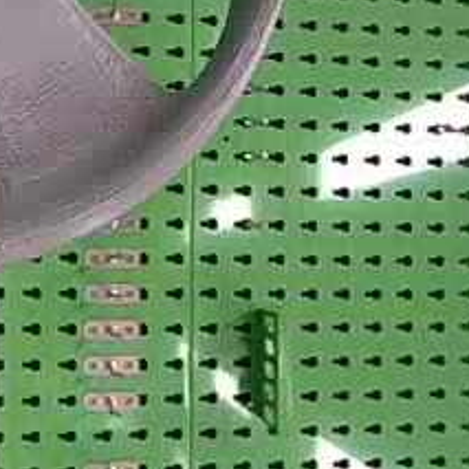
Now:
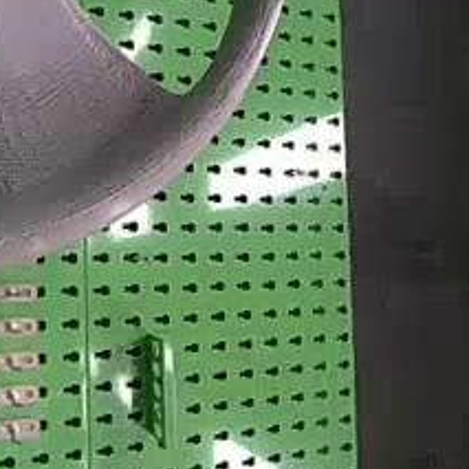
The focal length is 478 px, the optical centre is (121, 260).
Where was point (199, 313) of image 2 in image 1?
[319, 289]
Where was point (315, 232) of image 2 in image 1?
[467, 200]
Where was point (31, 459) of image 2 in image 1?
[129, 434]
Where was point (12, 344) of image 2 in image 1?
[112, 312]
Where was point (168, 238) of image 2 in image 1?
[285, 204]
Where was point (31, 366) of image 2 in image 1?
[132, 336]
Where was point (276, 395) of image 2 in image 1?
[409, 389]
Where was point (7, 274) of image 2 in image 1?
[108, 238]
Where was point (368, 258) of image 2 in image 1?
out of view
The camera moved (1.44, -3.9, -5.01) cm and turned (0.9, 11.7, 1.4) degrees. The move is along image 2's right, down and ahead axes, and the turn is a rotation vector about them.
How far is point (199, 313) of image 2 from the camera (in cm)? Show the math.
Same point in image 1: (319, 289)
Lens distortion: small
Without the rotation = (319, 289) rotated by (-0.9, -11.7, -1.4) degrees = (213, 291)
Parallax in y = 291 - 313 = -22 px
Pixels from centre = 291 - 260 = 31 px
Depth = (focal length * move down - pixels from centre * move ahead) / parallax = (478 * (-3.9) - 31 * (-5.01)) / (-22) = (-1864.2 - (-155.31)) / (-22) = -1708.89 / (-22) = 77.7 cm
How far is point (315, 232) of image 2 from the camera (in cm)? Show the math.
Same point in image 1: (467, 200)
Lens distortion: too large to triangulate
Estimated depth: about 83.6 cm
